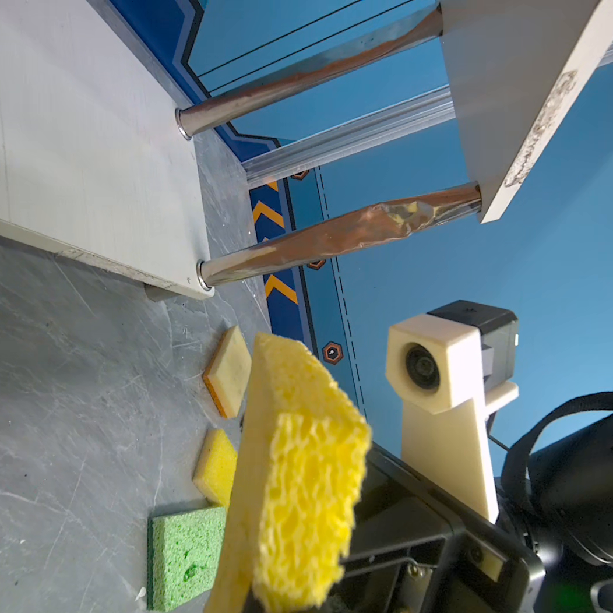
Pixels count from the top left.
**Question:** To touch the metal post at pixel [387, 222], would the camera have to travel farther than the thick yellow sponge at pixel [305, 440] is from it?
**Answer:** yes

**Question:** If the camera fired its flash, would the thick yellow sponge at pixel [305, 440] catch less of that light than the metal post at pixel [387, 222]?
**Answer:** no

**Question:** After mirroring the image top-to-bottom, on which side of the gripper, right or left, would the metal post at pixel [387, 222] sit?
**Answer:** right

